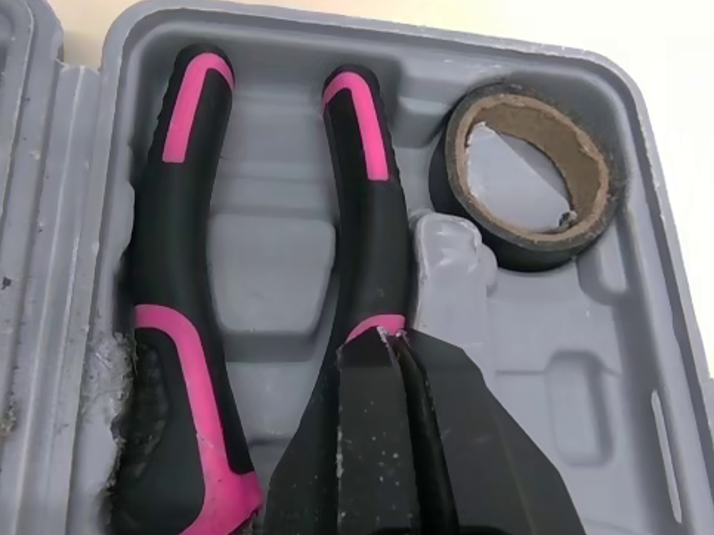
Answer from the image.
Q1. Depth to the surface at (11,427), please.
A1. Its depth is about 9.0 centimetres.

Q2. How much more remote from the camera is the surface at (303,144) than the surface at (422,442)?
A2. The surface at (303,144) sits 6.4 centimetres further back.

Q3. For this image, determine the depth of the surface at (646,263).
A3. Approximately 12.9 centimetres.

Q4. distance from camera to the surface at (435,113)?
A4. That's 13.5 centimetres.

